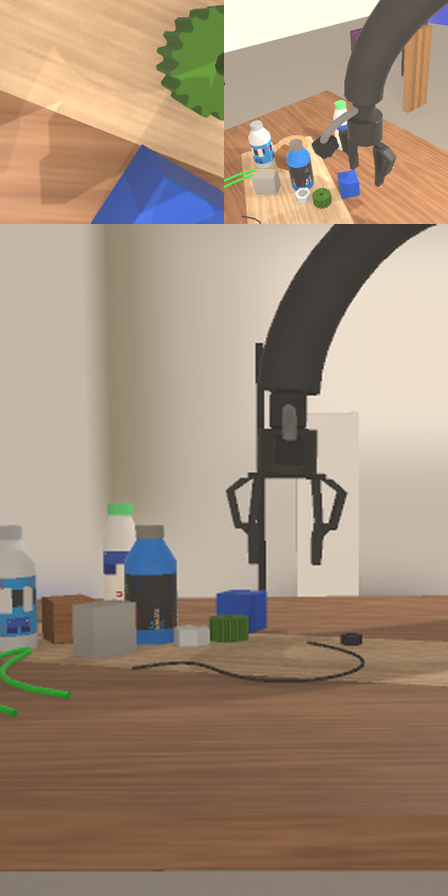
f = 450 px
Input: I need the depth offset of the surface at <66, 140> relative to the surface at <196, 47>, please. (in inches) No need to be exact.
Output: 1
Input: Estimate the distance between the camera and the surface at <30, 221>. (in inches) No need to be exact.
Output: 8
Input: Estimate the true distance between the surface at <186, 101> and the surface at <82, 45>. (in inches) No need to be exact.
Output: 2
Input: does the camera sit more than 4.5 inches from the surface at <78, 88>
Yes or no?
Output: yes
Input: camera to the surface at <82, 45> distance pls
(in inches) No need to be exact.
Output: 7
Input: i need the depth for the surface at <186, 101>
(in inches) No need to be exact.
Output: 7
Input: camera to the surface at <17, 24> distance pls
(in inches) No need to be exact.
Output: 7
